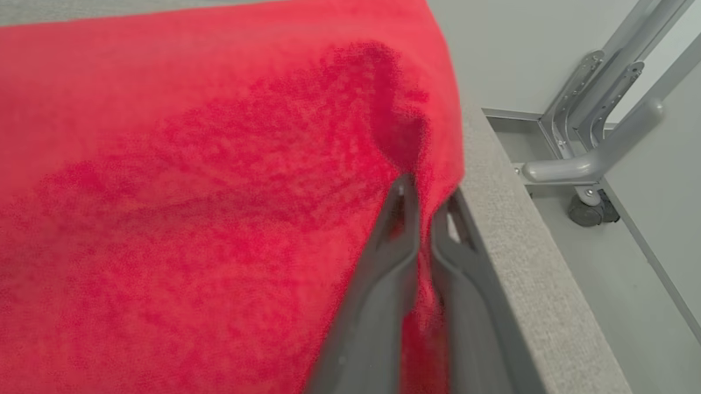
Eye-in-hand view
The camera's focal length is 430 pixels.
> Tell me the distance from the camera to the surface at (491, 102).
From the lens, the surface at (491, 102) is about 72.0 centimeters away.
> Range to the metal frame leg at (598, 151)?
The metal frame leg at (598, 151) has a depth from the camera of 66.1 centimeters.
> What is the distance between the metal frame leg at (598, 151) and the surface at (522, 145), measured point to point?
The vector from the metal frame leg at (598, 151) to the surface at (522, 145) has a length of 12.8 centimeters.
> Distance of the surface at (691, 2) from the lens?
The camera is separated from the surface at (691, 2) by 54.9 centimeters.
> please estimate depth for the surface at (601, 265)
The camera sees the surface at (601, 265) at a depth of 63.8 centimeters.
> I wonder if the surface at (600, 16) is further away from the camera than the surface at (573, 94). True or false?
false
